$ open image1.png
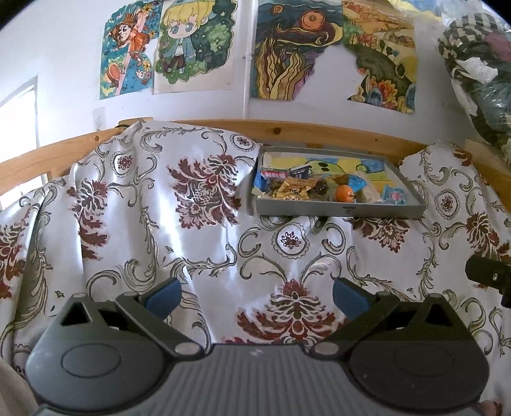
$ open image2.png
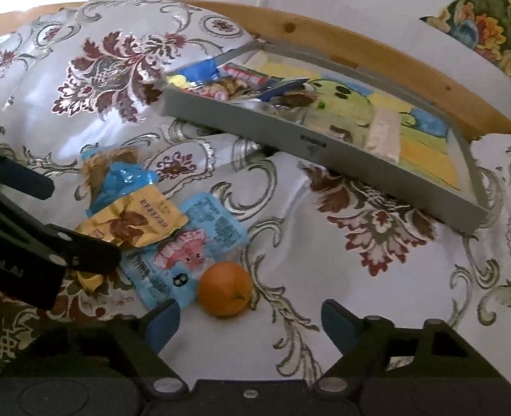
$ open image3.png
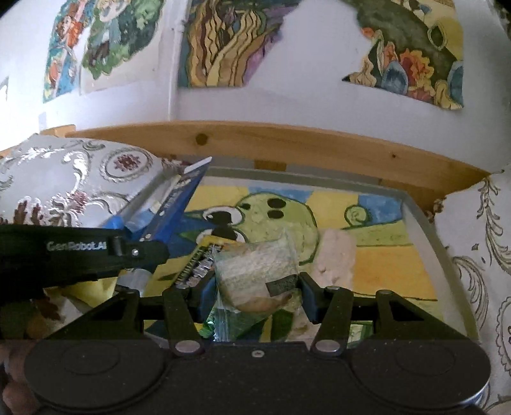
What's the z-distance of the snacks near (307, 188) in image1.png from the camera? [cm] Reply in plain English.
Close to 43.7 cm.
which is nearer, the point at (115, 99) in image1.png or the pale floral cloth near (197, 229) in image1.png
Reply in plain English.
The pale floral cloth near (197, 229) in image1.png is closest.
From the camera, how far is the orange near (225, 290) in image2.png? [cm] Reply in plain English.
Somewhere near 17.3 cm.
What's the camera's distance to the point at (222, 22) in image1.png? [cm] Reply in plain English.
That's 52.0 cm.
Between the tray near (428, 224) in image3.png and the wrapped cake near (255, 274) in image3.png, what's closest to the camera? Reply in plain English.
The wrapped cake is closer to the camera.
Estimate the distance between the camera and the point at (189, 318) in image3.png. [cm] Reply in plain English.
Around 7.0 cm.
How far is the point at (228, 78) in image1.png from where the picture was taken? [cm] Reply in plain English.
The camera is 60.4 cm from the point at (228, 78) in image1.png.
